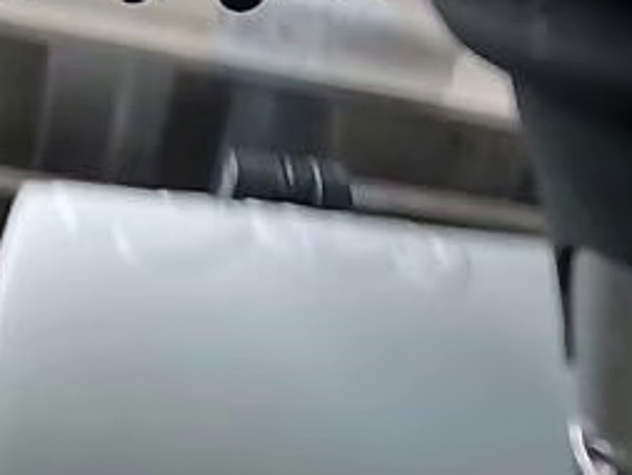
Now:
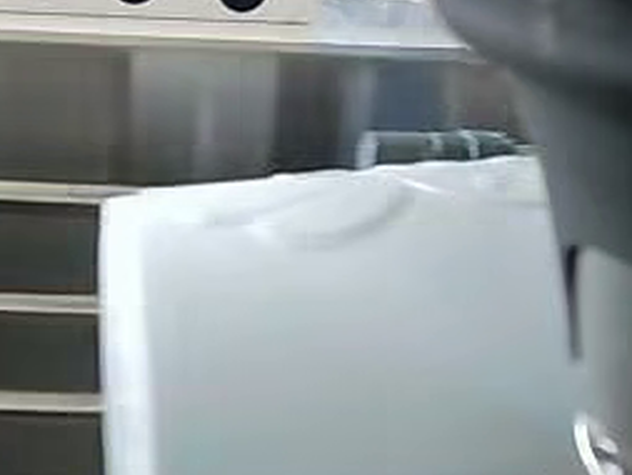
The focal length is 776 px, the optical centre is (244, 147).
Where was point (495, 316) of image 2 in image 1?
[295, 365]
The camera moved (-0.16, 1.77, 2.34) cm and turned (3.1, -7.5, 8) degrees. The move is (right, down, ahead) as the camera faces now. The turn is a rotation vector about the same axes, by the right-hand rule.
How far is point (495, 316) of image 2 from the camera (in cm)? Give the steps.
Same point in image 1: (295, 365)
Lens distortion: small
Corrected for the turn = (295, 365) rotated by (-3.1, 7.5, -8) degrees = (434, 399)
Shift in y = 399 - 316 = 83 px
Pixels from centre = 399 - 147 = 252 px
Depth = (focal length · move down - pixels from centre · move ahead) / shift = (776 · 1.77 - 252 · 2.34) / 83 = (1373.52 - 589.68) / 83 = 783.84 / 83 = 9.4 cm
